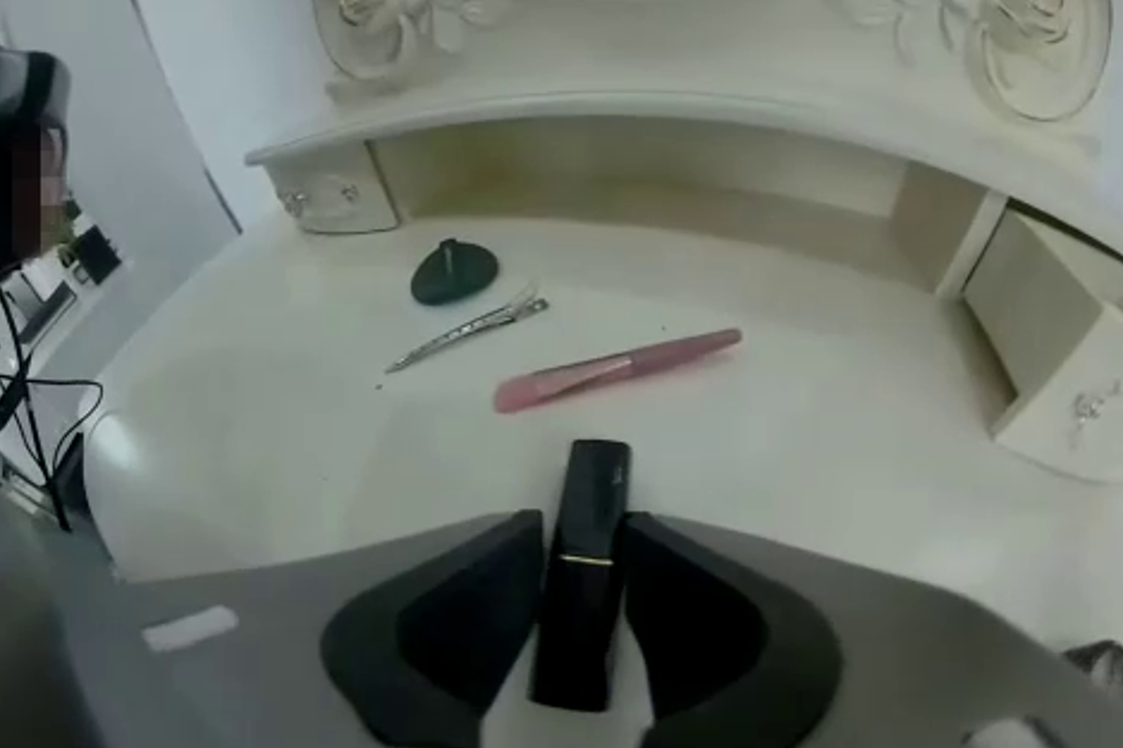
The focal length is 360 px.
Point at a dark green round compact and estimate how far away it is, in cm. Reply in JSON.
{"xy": [450, 273], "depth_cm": 20.1}
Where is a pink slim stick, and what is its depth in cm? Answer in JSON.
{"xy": [617, 369], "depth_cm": 15.3}
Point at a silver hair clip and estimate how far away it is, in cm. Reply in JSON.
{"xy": [459, 333], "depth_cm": 18.3}
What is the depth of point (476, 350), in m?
0.18
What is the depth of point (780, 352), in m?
0.15
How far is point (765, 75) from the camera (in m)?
0.20
